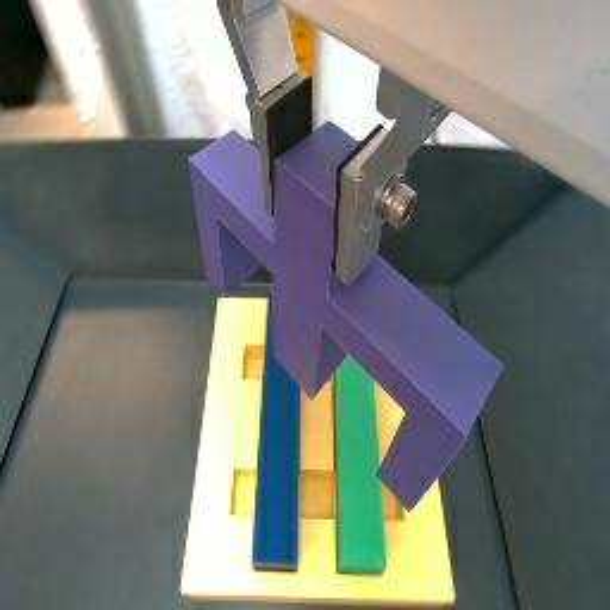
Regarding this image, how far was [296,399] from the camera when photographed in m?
0.35

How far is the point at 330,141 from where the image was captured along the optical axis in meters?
0.14

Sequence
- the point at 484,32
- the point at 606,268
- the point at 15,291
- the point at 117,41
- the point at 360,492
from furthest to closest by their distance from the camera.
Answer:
the point at 15,291 → the point at 117,41 → the point at 606,268 → the point at 360,492 → the point at 484,32

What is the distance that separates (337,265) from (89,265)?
1.547ft

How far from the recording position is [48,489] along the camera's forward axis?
0.40 meters

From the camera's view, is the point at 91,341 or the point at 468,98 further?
the point at 91,341

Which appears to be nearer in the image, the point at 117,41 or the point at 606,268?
the point at 606,268

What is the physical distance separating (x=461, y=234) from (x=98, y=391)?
0.47 meters

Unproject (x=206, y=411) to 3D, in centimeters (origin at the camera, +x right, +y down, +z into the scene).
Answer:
(-9.4, 8.1, 37.8)

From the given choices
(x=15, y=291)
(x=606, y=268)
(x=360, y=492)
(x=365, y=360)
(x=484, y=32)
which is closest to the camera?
(x=484, y=32)

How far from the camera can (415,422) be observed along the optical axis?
0.14 m

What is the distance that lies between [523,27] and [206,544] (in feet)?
1.14

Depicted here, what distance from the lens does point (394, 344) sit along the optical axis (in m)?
0.14

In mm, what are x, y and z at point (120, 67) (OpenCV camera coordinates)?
(-205, -205, 425)

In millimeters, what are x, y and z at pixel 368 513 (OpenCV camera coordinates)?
(59, 131, 310)

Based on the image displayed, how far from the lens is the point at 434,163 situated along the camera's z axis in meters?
0.42

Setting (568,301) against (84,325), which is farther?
(84,325)

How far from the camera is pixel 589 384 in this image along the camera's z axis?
13.79 inches

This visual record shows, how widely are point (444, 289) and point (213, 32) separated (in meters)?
0.39

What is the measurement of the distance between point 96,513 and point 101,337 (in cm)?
16.8

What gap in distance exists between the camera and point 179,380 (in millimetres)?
452

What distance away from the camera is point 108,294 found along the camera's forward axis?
50.6cm

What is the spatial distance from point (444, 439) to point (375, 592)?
8.84 inches
